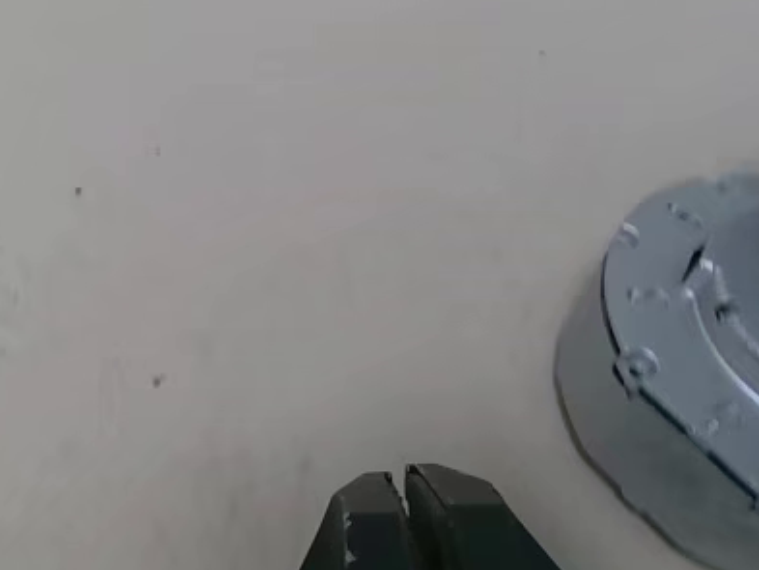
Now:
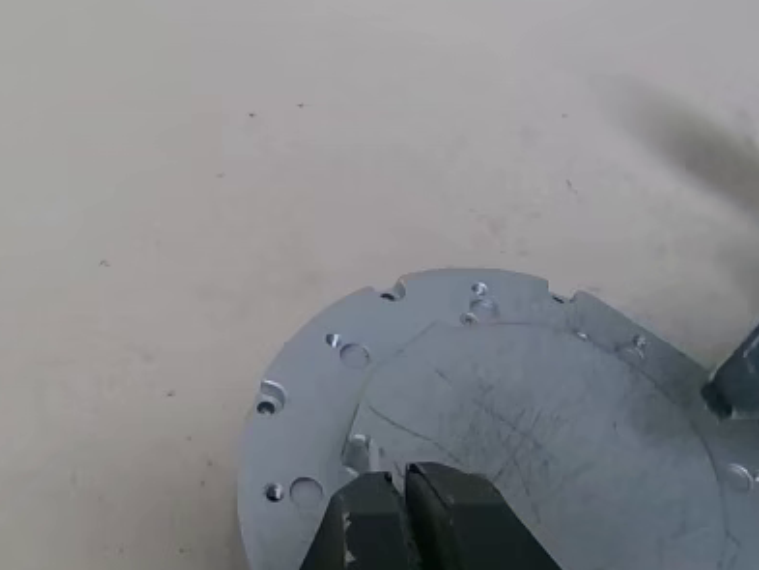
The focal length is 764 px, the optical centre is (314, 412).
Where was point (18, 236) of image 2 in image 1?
[393, 134]
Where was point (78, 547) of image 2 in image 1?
[454, 350]
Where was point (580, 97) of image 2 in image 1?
out of view
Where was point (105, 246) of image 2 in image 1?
[457, 150]
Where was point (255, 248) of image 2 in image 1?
[571, 167]
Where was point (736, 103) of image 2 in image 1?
out of view
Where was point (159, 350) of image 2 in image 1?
[502, 229]
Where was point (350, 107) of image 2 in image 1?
[641, 71]
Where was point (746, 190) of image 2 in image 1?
out of view
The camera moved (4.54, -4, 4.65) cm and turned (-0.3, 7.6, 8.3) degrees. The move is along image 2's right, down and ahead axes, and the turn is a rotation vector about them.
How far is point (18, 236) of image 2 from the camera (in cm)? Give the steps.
In image 1: (393, 134)
Lens distortion: small
Corrected for the turn = (393, 134) rotated by (0.3, -7.6, -8.3) degrees = (251, 129)
Parallax in x = 251 - 18 = 233 px
Pixels from centre = 251 - 314 = -63 px
Depth = (focal length · move right - pixels from centre · move ahead) / parallax = (764 · 4.54 - (-63) · 4.65) / 233 = (3468.56 - (-292.95)) / 233 = 3761.51 / 233 = 16.1 cm
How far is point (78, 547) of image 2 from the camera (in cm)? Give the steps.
In image 1: (454, 350)
Lens distortion: small
Corrected for the turn = (454, 350) rotated by (0.3, -7.6, -8.3) degrees = (341, 335)
Parallax in x = 341 - 78 = 263 px
Pixels from centre = 341 - 314 = 27 px
Depth = (focal length · move right - pixels from centre · move ahead) / parallax = (764 · 4.54 - 27 · 4.65) / 263 = (3468.56 - 125.55) / 263 = 3343.01 / 263 = 12.7 cm
